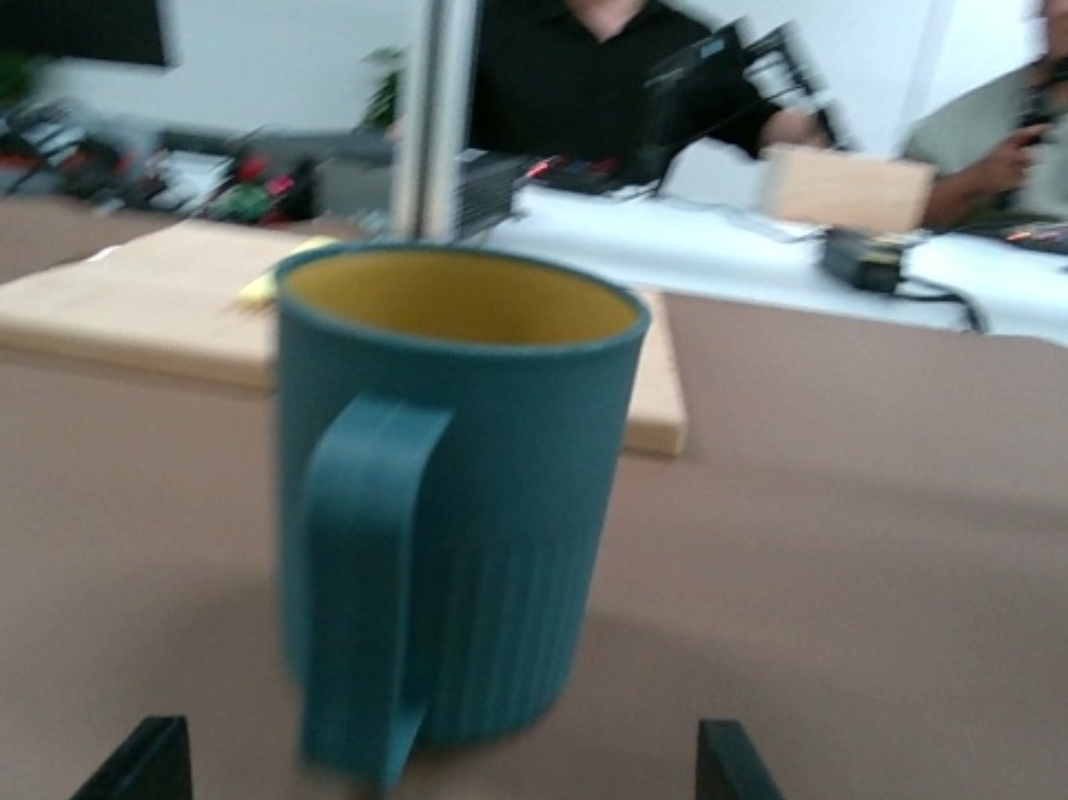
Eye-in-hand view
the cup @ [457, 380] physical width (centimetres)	6.6
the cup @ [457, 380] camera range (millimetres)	146
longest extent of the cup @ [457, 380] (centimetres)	11.8
